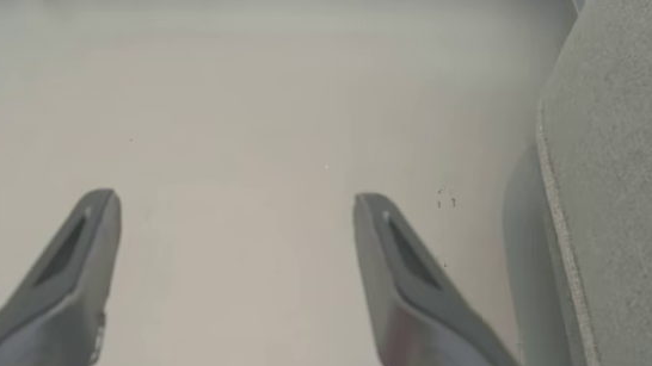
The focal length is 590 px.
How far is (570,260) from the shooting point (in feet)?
1.102

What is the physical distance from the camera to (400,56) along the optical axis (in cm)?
58.7

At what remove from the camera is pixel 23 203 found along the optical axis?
47.4 cm

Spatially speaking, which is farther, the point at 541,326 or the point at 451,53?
the point at 451,53

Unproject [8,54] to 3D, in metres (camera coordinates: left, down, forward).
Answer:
(0.337, -0.138, 0.573)

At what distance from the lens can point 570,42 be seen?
37.5cm

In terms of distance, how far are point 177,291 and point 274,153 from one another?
0.150 meters

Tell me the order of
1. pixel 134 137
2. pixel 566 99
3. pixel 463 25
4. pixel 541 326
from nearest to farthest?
pixel 566 99 < pixel 541 326 < pixel 134 137 < pixel 463 25

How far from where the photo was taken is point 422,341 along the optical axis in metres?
0.084

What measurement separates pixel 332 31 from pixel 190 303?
0.317 m

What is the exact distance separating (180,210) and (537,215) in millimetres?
281

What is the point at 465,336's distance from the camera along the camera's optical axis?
0.082m

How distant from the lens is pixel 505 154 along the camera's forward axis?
20.64 inches

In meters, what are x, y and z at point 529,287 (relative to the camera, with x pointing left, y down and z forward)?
(-0.142, 0.075, 0.457)

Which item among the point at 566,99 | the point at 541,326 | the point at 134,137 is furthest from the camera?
the point at 134,137

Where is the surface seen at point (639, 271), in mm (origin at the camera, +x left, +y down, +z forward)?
(-127, 36, 269)

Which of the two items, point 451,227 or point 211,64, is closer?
point 451,227

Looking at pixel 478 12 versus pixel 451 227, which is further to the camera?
pixel 478 12

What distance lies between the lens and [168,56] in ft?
1.896

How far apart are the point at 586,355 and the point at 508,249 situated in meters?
0.170

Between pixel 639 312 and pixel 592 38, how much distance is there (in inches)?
5.65

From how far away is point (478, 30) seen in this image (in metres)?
0.611

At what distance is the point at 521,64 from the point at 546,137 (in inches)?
8.95
